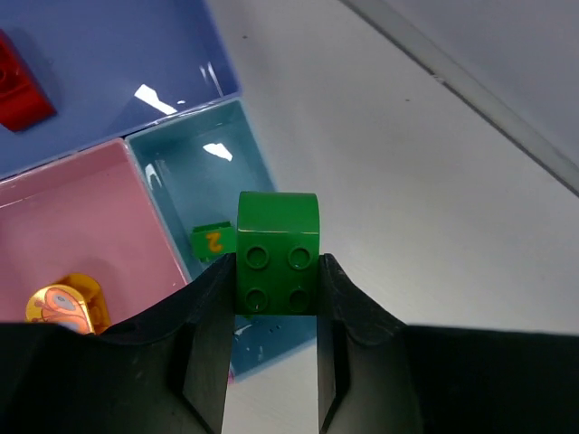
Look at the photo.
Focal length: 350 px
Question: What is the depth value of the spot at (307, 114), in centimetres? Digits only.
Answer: 30.3

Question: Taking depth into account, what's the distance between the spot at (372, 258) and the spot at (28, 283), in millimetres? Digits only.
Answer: 278

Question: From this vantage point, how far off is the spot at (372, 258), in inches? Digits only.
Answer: 12.7

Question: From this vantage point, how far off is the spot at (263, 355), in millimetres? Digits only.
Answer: 236

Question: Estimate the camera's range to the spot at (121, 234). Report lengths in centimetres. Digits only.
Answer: 27.3

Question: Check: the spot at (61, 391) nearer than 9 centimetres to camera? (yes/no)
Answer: yes

